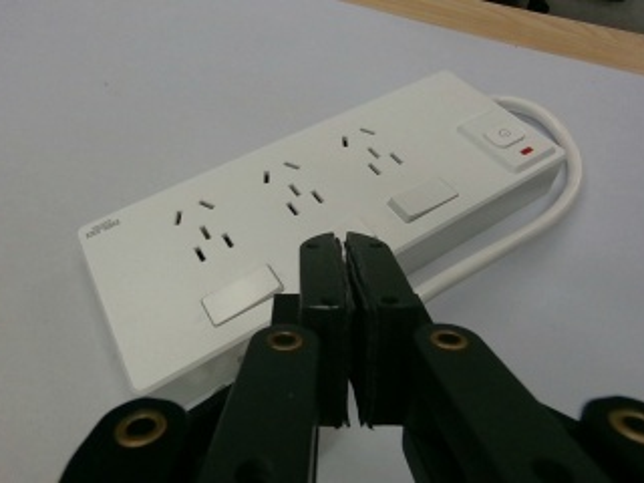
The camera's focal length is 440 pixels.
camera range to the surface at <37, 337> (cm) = 18.4
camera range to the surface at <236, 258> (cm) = 17.7
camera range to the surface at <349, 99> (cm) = 28.1
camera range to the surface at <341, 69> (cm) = 30.1
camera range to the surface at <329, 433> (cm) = 16.0
